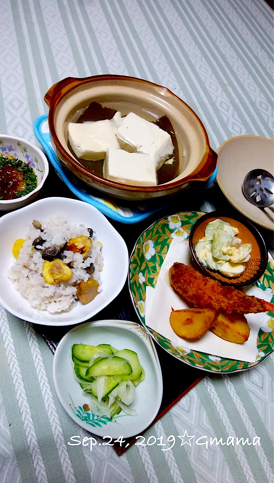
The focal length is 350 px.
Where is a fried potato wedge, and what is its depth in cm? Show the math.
Pixel: (192, 321)
Endpoints: (171, 325), (215, 317)
Size in pixels = √((215 − 171)² + (325 − 317)²) = 45 px
Physical size ≈ 4.8 cm
Distance = focal length × physical size ÷ size in pixels = 350 × 4.8 ÷ 45 = 37.3 cm
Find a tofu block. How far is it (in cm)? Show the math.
Pixel: (144, 138)
Endpoints: (121, 124), (170, 154)
Size in pixels = √((170 − 121)² + (154 − 124)²) = 57 px
Physical size ≈ 7.1 cm
Distance = focal length × physical size ÷ size in pixels = 350 × 7.1 ÷ 57 = 43.6 cm
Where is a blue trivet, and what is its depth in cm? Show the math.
Pixel: (84, 193)
Endpoints: (33, 130), (149, 215)
Size in pixels = √((149 − 33)² + (215 − 130)²) = 144 px
Physical size ≈ 16.3 cm
Distance = focal length × physical size ÷ size in pixels = 350 × 16.3 ÷ 144 = 39.6 cm
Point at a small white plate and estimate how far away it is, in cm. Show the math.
Pixel: (143, 389)
Endpoints: (89, 322), (132, 435)
Size in pixels = √((132 − 89)² + (435 − 322)²) = 121 px
Physical size ≈ 11.7 cm
Distance = focal length × physical size ÷ size in pixels = 350 × 11.7 ÷ 121 = 33.8 cm
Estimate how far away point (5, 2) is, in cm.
55.2
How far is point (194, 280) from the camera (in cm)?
37.8
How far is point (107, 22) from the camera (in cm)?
59.0
